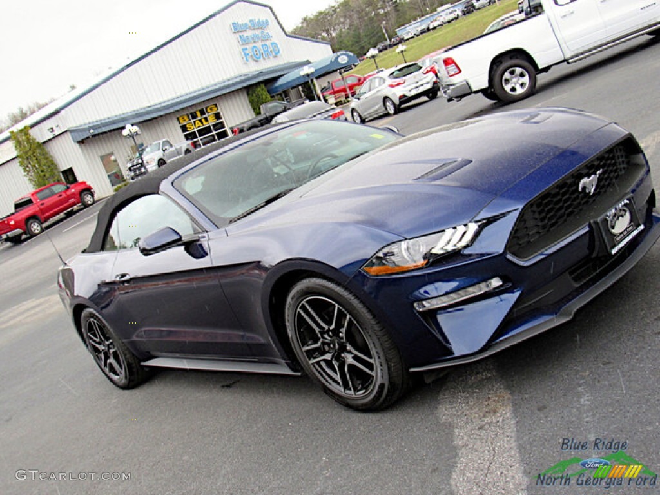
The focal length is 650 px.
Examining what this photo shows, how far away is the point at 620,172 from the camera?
3418 mm

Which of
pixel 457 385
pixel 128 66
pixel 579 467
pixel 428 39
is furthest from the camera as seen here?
pixel 428 39

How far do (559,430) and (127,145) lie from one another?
39.8 m

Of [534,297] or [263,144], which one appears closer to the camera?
[534,297]

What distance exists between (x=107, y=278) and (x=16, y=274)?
45.6 ft

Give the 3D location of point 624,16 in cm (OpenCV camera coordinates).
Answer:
(553, -433, 1219)

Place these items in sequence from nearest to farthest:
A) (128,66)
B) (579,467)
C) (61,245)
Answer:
1. (579,467)
2. (61,245)
3. (128,66)

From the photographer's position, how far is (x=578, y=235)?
288cm

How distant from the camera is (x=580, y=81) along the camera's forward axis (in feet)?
41.8

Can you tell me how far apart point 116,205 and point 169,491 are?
7.41 ft

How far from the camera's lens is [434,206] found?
2.89 m

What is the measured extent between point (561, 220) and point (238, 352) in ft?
6.50

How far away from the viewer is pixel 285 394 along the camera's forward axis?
404cm

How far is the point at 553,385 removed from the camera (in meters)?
2.96

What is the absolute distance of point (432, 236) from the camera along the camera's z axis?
2.80 m

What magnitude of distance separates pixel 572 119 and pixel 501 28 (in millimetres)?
9816

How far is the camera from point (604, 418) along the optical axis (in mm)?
2592

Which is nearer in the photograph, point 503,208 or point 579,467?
point 579,467

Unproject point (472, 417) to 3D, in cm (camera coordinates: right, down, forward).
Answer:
(65, 78, 297)

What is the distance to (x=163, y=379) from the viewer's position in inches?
209

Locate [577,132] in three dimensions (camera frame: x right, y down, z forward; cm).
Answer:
(130, -60, 341)

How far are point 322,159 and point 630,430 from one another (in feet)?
8.58
